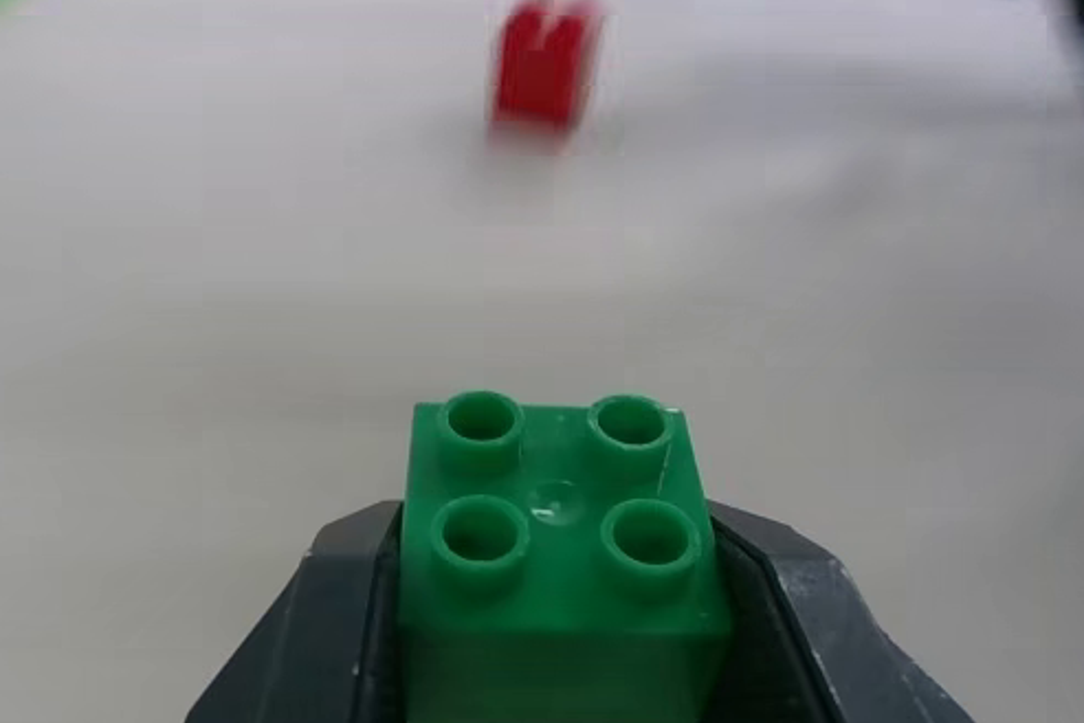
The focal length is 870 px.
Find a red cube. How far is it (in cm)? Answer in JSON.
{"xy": [550, 42], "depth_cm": 31.1}
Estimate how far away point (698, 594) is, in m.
0.08
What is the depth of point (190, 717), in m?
0.06
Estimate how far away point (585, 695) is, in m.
0.08
